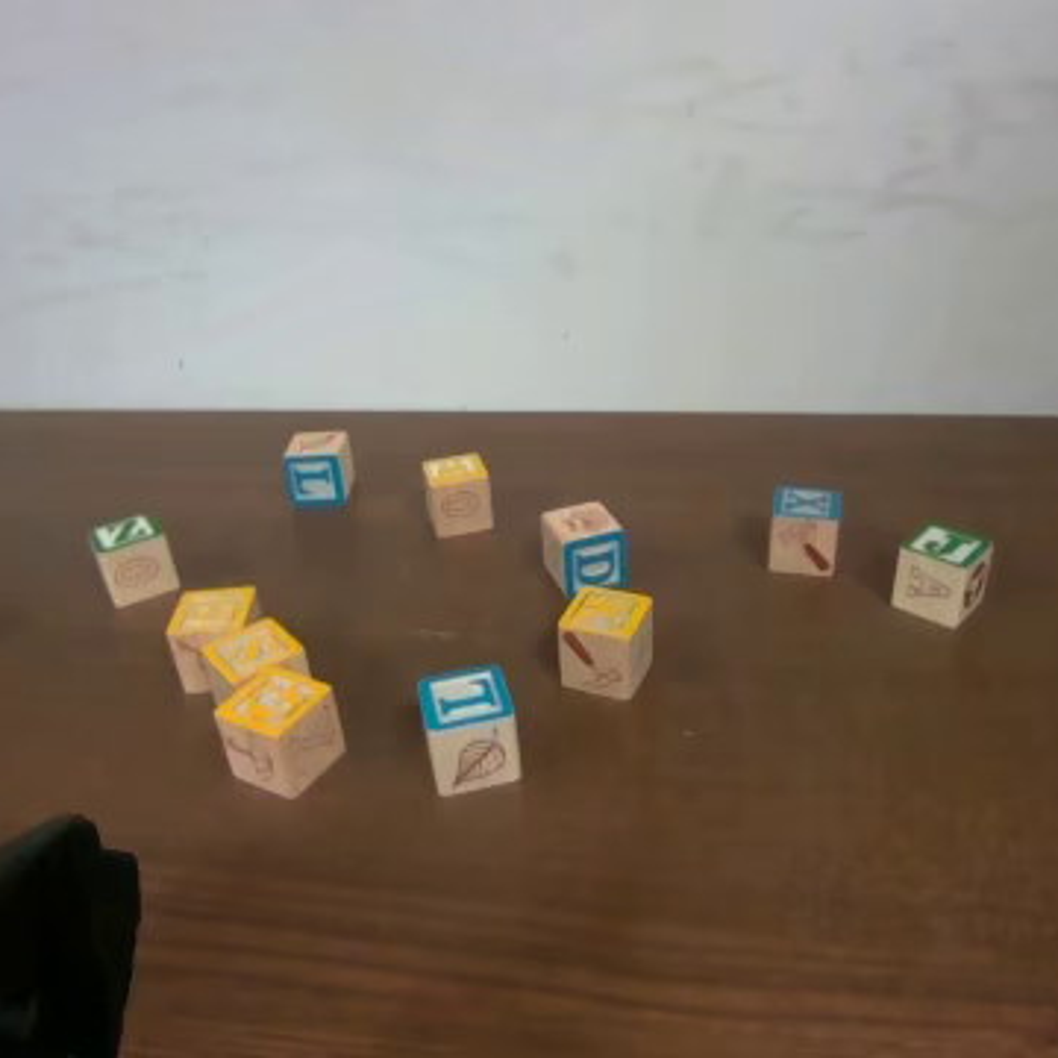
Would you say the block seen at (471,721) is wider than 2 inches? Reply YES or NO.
NO.
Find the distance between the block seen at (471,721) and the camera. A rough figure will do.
13 inches.
